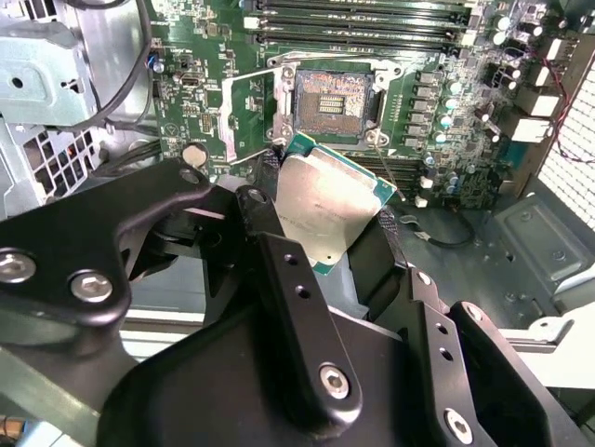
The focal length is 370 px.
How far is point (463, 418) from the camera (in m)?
0.07
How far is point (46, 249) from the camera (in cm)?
6.4
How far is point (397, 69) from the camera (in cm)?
27.6
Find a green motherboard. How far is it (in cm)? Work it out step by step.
Pixel: (405, 86)
Edge pixels: (156, 104), (514, 104)
Size in pixels = 514 − 156 = 358 px
True size ≈ 28.6 cm
Depth = focal length × true size ÷ size in pixels = 370 × 28.6 ÷ 358 = 29.6 cm
